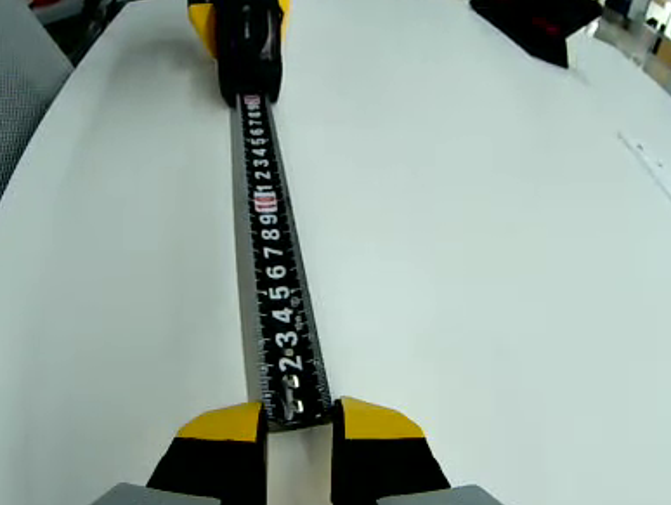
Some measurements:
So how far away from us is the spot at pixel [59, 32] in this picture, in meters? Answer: 0.795 meters.
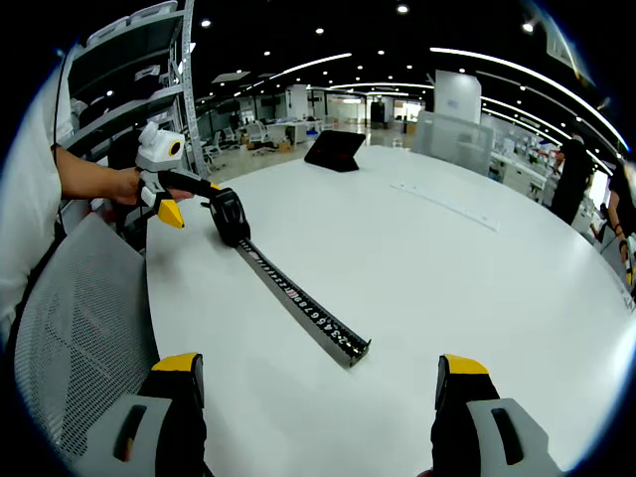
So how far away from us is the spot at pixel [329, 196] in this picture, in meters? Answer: 0.437 meters.
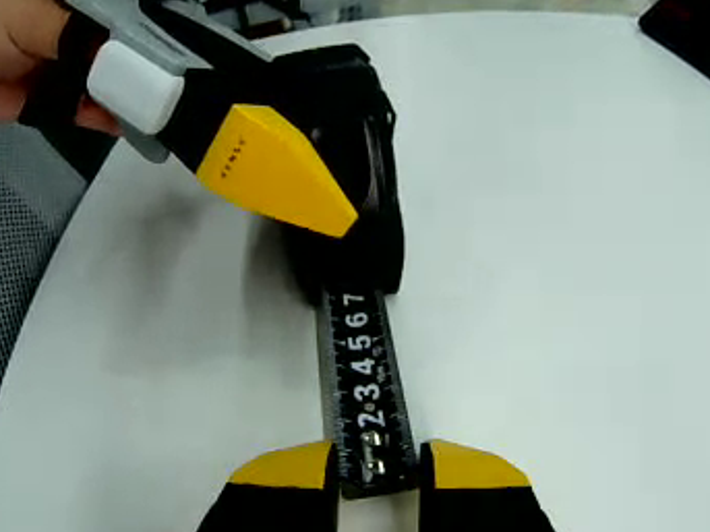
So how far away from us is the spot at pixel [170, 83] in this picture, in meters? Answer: 0.110 meters.
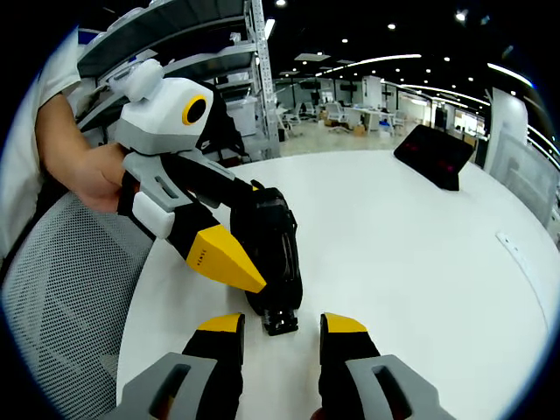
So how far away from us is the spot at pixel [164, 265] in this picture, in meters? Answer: 0.206 meters.
